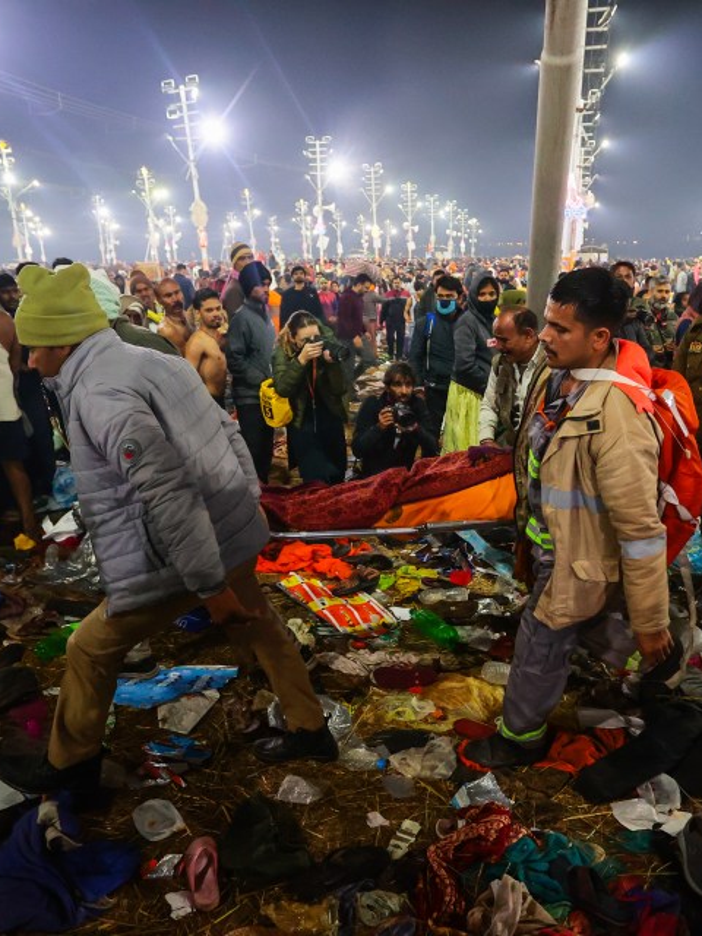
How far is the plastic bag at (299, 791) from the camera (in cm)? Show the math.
Endpoints: (279, 785), (321, 798)
Physical size ~ 20.5 cm
Size in pixels = sqrt((321 - 279)**2 + (798 - 785)**2) = 44 px
Focal length ~ 630 px
Depth = focal length * physical size / size in pixels = 630 * 20.5 / 44 = 293.5 cm
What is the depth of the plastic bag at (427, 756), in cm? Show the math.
Endpoints: (389, 763), (457, 757)
Physical size ~ 33.9 cm
Size in pixels = sqrt((457 - 389)**2 + (763 - 757)**2) = 68 px
Depth = focal length * physical size / size in pixels = 630 * 33.9 / 68 = 314.1 cm
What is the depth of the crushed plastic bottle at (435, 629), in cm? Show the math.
Endpoints: (412, 612), (459, 644)
Physical size ~ 38.4 cm
Size in pixels = sqrt((459 - 412)**2 + (644 - 612)**2) = 57 px
Depth = focal length * physical size / size in pixels = 630 * 38.4 / 57 = 424.4 cm
